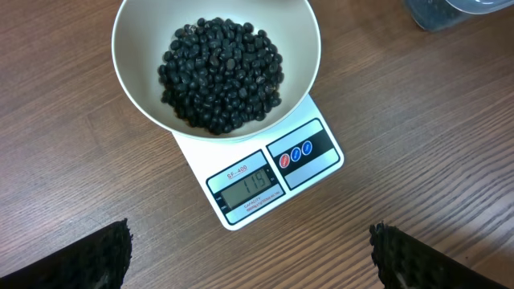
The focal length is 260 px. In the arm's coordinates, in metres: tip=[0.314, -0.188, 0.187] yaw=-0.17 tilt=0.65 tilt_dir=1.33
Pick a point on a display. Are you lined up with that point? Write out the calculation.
Display: at (245, 189)
Where the gripper would land if it went straight down: (247, 209)
Gap right in the picture ≈ -0.003 m
Gap up in the picture ≈ 0.021 m
Picture right, in the arm's axes = (cos(yaw), sin(yaw)) = (cos(-0.17), sin(-0.17)) = (0.986, -0.169)
Picture up, in the arm's axes = (-sin(yaw), cos(yaw)) = (0.169, 0.986)
Move = gap right × picture right + gap up × picture up = -0.003 × (0.986, -0.169) + 0.021 × (0.169, 0.986) = (0.001, 0.021) m
Target = tip + move = (0.314, -0.188) + (0.001, 0.021) = (0.315, -0.167) m
Distance to move = √(0.001² + 0.021²) = 0.021 m
Lined up (within 0.02 m)? 0.021 ≥ 0.02, so no
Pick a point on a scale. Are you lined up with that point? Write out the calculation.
Scale: at (254, 172)
Where the gripper would land if it went straight down: (247, 209)
Gap right in the picture ≈ 0.007 m
Gap up in the picture ≈ 0.039 m
Picture right, in the arm's axes = (cos(yaw), sin(yaw)) = (cos(-0.17), sin(-0.17)) = (0.986, -0.169)
Picture up, in the arm's axes = (-sin(yaw), cos(yaw)) = (0.169, 0.986)
Move = gap right × picture right + gap up × picture up = 0.007 × (0.986, -0.169) + 0.039 × (0.169, 0.986) = (0.013, 0.037) m
Target = tip + move = (0.314, -0.188) + (0.013, 0.037) = (0.327, -0.151) m
Distance to move = √(0.013² + 0.037²) = 0.039 m
Lined up (within 0.02 m)? 0.039 ≥ 0.02, so no
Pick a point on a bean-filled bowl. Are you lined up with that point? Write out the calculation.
Bean-filled bowl: at (217, 59)
Where the gripper would land if it went straight down: (247, 209)
Gap right in the picture ≈ -0.033 m
Gap up in the picture ≈ 0.145 m
Picture right, in the arm's axes = (cos(yaw), sin(yaw)) = (cos(-0.17), sin(-0.17)) = (0.986, -0.169)
Picture up, in the arm's axes = (-sin(yaw), cos(yaw)) = (0.169, 0.986)
Move = gap right × picture right + gap up × picture up = -0.033 × (0.986, -0.169) + 0.145 × (0.169, 0.986) = (-0.008, 0.149) m
Target = tip + move = (0.314, -0.188) + (-0.008, 0.149) = (0.306, -0.039) m
Distance to move = √((-0.008)² + 0.149²) = 0.149 m
Lined up (within 0.02 m)? 0.149 ≥ 0.02, so no
